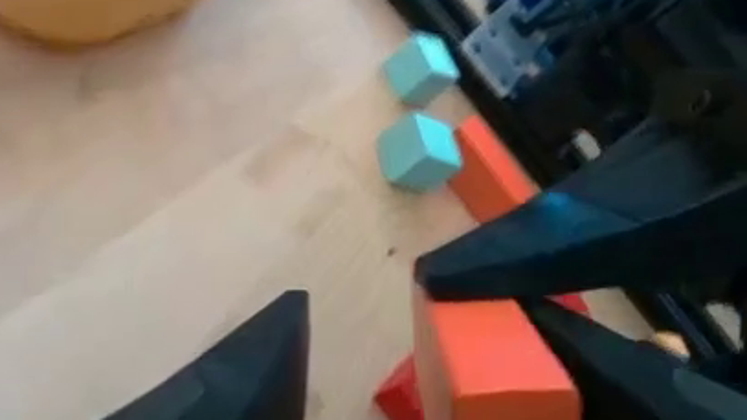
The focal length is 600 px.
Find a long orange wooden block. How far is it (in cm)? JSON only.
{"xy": [492, 186], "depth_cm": 34.9}
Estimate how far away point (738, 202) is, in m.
0.096
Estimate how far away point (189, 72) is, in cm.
25.9
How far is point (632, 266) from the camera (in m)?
0.100
